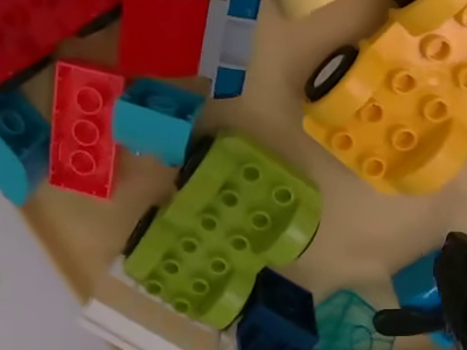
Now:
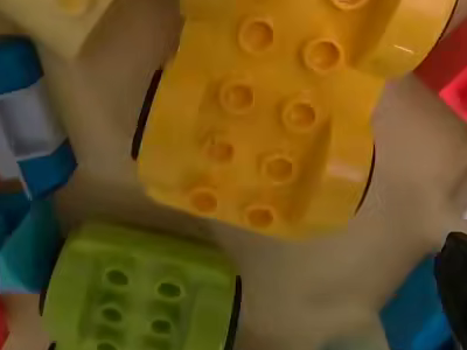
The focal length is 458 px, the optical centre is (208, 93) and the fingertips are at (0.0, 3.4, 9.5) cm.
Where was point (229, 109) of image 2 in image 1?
[395, 88]
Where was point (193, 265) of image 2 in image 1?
[304, 185]
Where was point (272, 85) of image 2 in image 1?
[430, 84]
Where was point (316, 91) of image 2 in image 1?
[453, 99]
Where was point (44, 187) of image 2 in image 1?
[224, 91]
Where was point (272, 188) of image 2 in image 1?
[391, 150]
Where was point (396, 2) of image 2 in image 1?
out of view
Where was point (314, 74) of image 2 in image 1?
[459, 87]
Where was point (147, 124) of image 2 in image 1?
[344, 77]
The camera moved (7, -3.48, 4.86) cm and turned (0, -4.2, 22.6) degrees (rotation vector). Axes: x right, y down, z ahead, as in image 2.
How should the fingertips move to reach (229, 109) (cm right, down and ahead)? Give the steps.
In image 1: (395, 88)
Lens distortion: small
Corrected for the turn = (395, 88) rotated by (0, 4.2, -22.6) degrees = (418, 7)
Parallax in x = 418 − 229 = 189 px
Pixels from centre = 418 − 208 = 210 px
Depth = (focal length × move right − pixels from centre × move ahead) ÷ parallax = (458 × 7 − 210 × 4.86) ÷ 189 = (3206 − 1020.6) ÷ 189 = 2185.4 ÷ 189 = 11.6 cm
Right of the camera = (x − centre x) × depth ÷ focal length = (229 − 208) × 11.6 ÷ 458 = 0.5 cm
Down from the camera = (y − centre y) × depth ÷ focal length = (109 − 93) × 11.6 ÷ 458 = 0.4 cm
From the fingertips = (right, down, depth) − fingertips = (0.5, 0.4, 11.6) − (0.0, 3.4, 9.5) = (0.5, -3.0, 2.1) cm
Is that point where the fingertips would close? no
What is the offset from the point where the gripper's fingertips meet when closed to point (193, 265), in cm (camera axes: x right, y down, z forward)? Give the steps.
In image 1: (304, 185)
Lens distortion: small
Corrected for the turn = (304, 185) rotated by (0, 4.2, -22.6) degrees = (368, 135)
Parallax in x = 368 − 193 = 175 px
Pixels from centre = 368 − 208 = 160 px
Depth = (focal length × move right − pixels from centre × move ahead) ÷ parallax = (458 × 7 − 160 × 4.86) ÷ 175 = (3206 − 777.6) ÷ 175 = 2428.4 ÷ 175 = 13.9 cm
Right of the camera = (x − centre x) × depth ÷ focal length = (193 − 208) × 13.9 ÷ 458 = -0.5 cm
Down from the camera = (y − centre y) × depth ÷ focal length = (265 − 93) × 13.9 ÷ 458 = 5.2 cm
From the fingertips = (right, down, depth) − fingertips = (-0.5, 5.2, 13.9) − (0.0, 3.4, 9.5) = (-0.5, 1.8, 4.4) cm
Is that point where the fingertips would close? no
